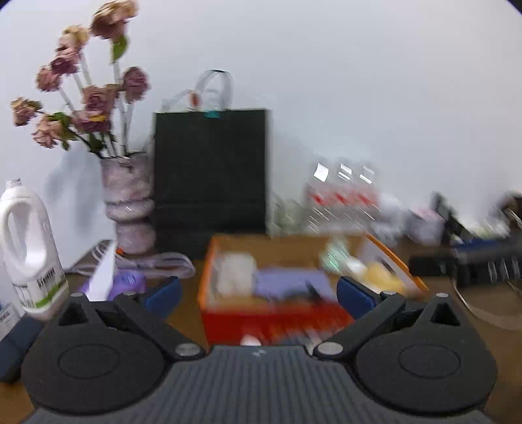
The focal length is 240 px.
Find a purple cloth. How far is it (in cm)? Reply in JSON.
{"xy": [287, 280], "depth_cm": 44.0}
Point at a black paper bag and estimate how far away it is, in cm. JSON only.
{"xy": [209, 176], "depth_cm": 49.5}
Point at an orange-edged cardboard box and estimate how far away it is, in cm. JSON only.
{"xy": [209, 261], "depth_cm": 38.5}
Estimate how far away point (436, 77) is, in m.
0.523
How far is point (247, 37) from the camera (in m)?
0.490
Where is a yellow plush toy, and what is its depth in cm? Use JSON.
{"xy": [382, 277], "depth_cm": 36.2}
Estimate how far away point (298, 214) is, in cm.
62.4
